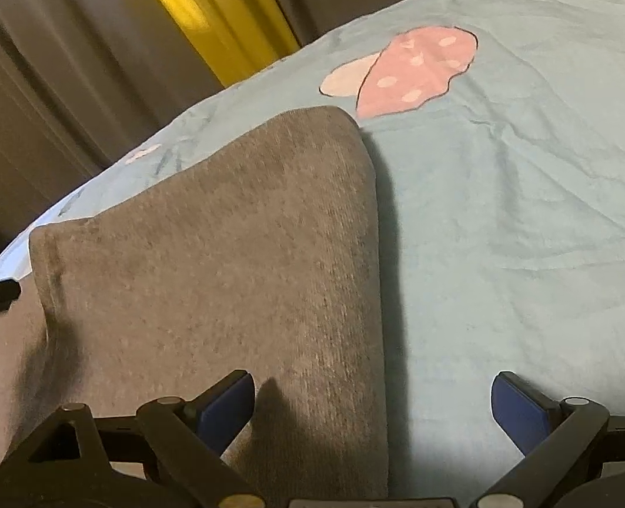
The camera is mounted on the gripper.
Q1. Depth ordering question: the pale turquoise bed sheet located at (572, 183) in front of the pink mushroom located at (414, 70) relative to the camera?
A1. Yes.

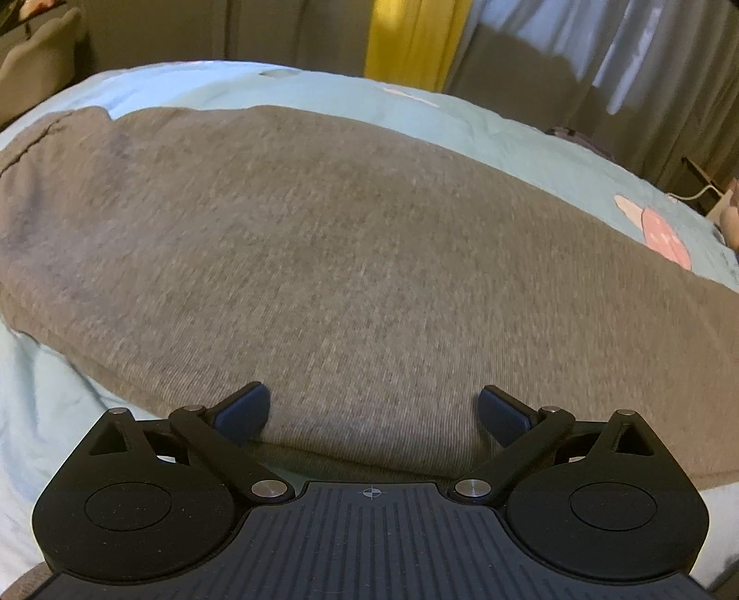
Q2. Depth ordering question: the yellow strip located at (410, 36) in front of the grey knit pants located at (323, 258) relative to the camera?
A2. No.

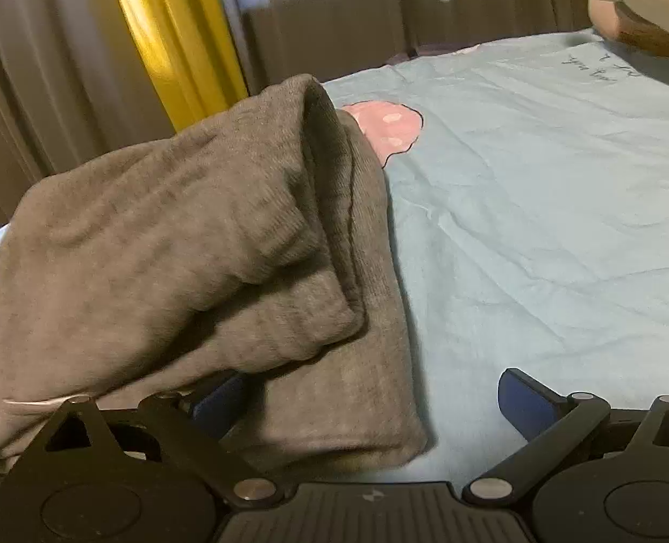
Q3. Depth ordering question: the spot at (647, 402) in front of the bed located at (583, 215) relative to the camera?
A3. Yes.

